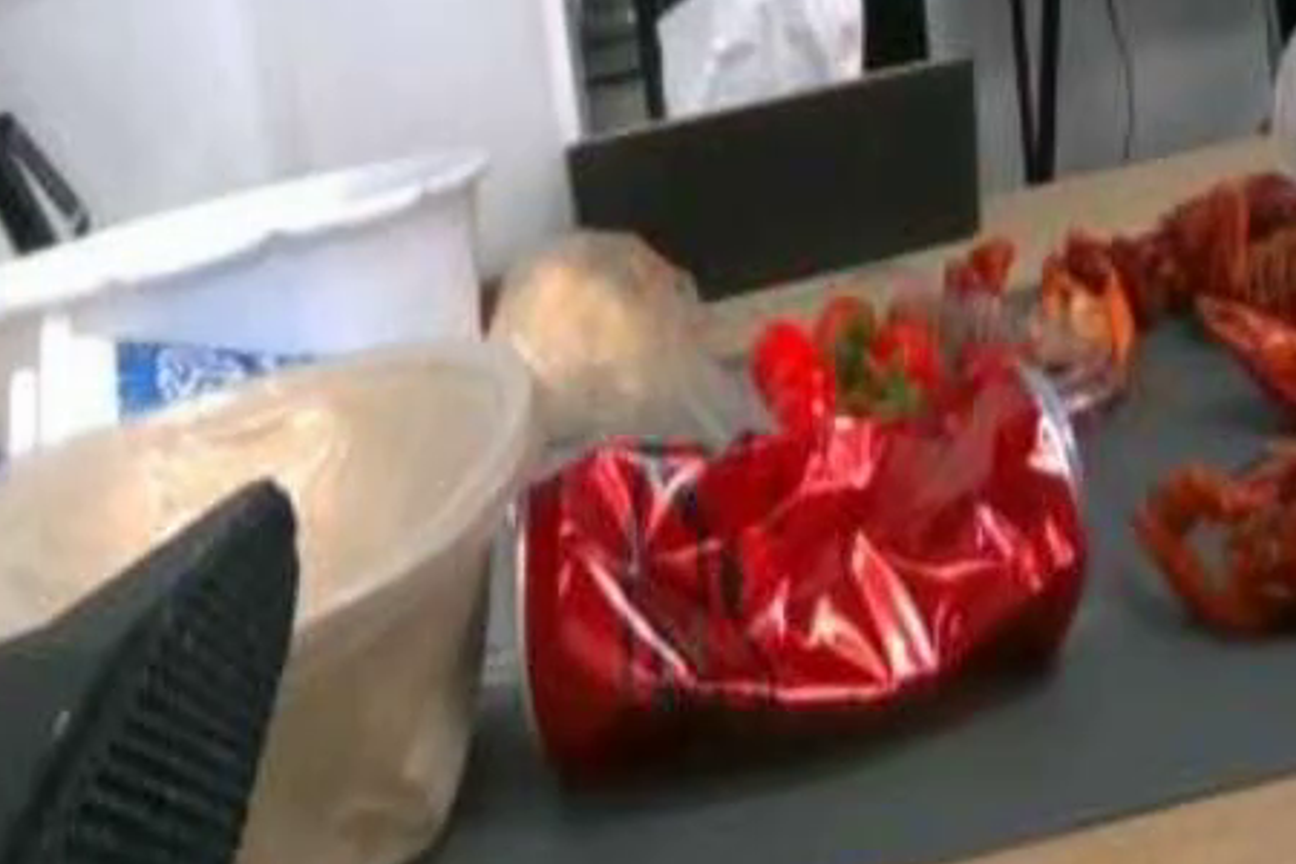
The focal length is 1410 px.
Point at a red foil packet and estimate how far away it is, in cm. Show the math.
Pixel: (767, 591)
Edges: (525, 626), (1081, 526)
Span in the image = sqrt((1081 - 525)**2 + (626 - 526)**2) = 565 px
True span ~ 12.5 cm
Depth = focal length * true span / span in the image = 1410 * 12.5 / 565 = 31.2 cm
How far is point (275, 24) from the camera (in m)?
0.83
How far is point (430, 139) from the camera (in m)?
0.81
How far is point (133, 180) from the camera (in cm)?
84.3
